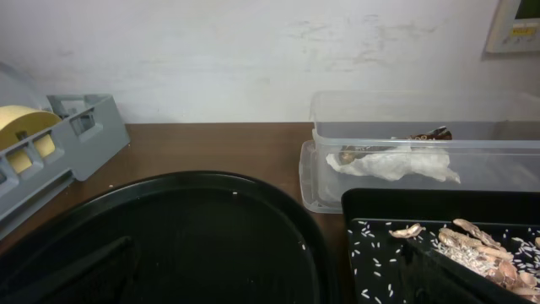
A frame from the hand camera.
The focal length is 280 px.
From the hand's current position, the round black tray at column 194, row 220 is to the left.
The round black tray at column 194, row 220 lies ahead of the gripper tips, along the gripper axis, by 21cm.
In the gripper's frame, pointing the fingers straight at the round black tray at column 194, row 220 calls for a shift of 10cm left and 16cm down.
